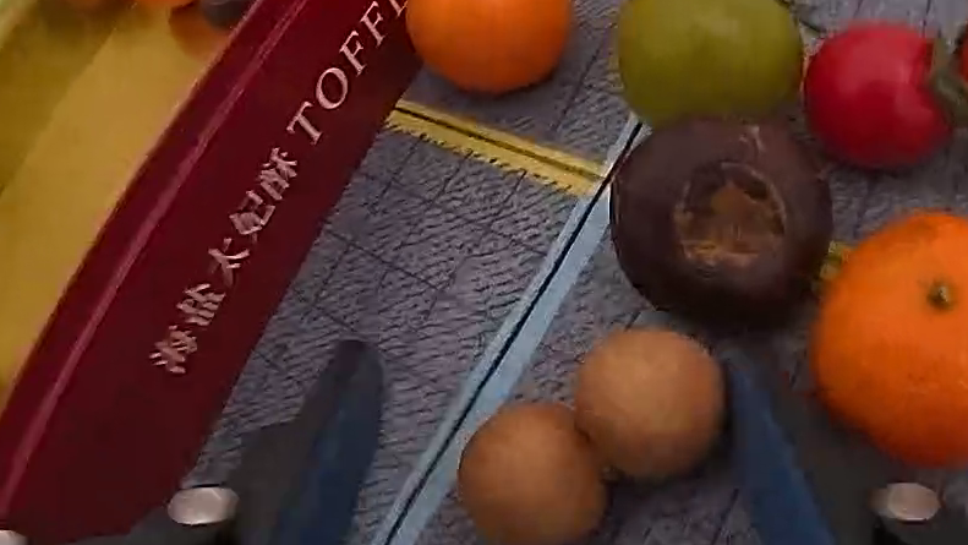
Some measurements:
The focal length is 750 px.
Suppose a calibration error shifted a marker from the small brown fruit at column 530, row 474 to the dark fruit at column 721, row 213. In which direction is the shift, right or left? Right
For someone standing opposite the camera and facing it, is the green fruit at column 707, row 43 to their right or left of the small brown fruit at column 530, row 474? Left
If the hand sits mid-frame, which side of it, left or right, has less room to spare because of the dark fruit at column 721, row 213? Right
